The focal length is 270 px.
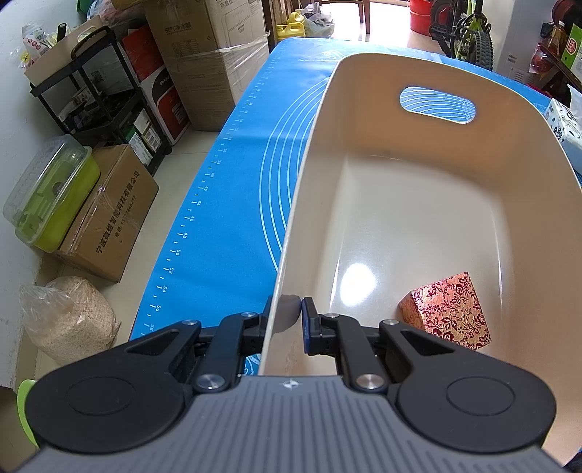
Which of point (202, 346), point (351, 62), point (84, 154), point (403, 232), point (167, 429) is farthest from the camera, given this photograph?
point (84, 154)

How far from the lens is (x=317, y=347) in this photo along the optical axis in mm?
89

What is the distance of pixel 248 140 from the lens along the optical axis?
30.4 centimetres

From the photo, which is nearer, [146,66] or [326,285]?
[326,285]

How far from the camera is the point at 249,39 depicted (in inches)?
30.50

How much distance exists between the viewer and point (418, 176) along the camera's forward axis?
256 millimetres

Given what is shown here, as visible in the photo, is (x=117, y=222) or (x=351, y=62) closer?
(x=351, y=62)

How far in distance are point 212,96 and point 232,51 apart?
0.620 ft

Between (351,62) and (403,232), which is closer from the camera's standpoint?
(351,62)

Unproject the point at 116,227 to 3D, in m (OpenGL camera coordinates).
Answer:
(-0.527, 0.027, -0.682)

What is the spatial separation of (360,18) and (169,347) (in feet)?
6.983

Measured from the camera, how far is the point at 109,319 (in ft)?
2.045

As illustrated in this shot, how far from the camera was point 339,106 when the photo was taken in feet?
0.615

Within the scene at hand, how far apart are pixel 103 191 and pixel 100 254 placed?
0.175 metres

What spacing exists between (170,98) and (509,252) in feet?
3.533

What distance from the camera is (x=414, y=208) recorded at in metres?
0.240

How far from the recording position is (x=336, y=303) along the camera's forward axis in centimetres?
20.5

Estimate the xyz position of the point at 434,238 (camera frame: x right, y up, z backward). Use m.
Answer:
(0.128, -0.001, -0.223)

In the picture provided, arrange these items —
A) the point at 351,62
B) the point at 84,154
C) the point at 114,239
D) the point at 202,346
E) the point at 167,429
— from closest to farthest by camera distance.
1. the point at 167,429
2. the point at 202,346
3. the point at 351,62
4. the point at 84,154
5. the point at 114,239

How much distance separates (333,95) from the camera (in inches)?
6.51

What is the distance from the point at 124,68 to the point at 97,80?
186mm

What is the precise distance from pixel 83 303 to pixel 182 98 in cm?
78.0

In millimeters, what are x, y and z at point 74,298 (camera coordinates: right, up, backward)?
(-600, -168, -550)
